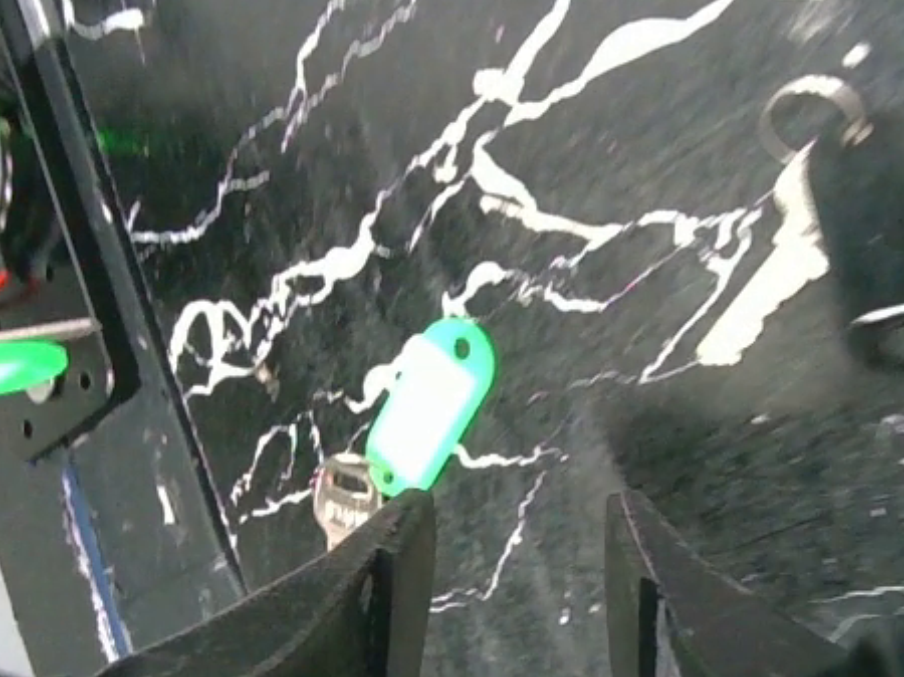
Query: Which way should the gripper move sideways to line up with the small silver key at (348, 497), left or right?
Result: Left
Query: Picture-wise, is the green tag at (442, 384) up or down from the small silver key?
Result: Up
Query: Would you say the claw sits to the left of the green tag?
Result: No
